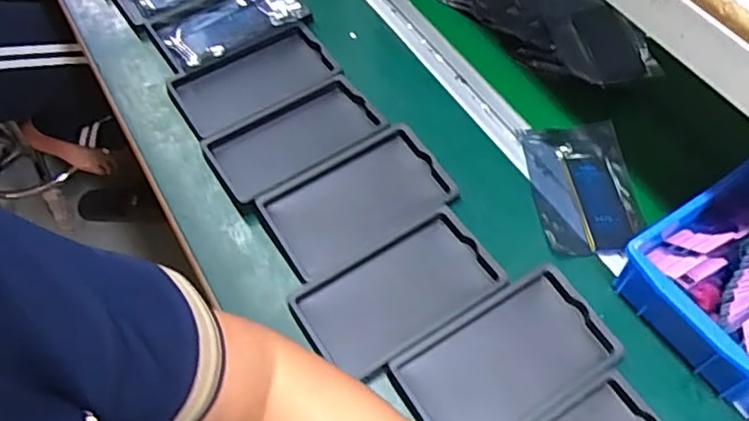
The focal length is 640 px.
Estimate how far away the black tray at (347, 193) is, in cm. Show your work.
Edges: (276, 245), (435, 158)
Actual span: about 16.0 cm
Apparent span = sqrt((435 - 276)^2 + (245 - 158)^2) = 181 px
Depth = focal length * actual span / apparent span = 640 * 16.0 / 181 = 56.6 cm
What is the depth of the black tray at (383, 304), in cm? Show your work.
Edges: (314, 344), (473, 236)
Actual span: about 15.5 cm
Apparent span = sqrt((473 - 314)^2 + (344 - 236)^2) = 192 px
Depth = focal length * actual span / apparent span = 640 * 15.5 / 192 = 51.7 cm
